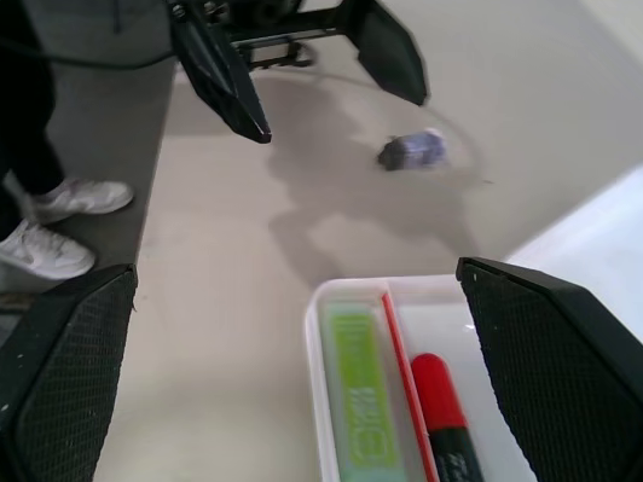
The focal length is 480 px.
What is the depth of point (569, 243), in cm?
19.9
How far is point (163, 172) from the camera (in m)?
0.283
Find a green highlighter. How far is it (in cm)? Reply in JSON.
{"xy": [374, 480], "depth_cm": 16.9}
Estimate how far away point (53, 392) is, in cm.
6.3
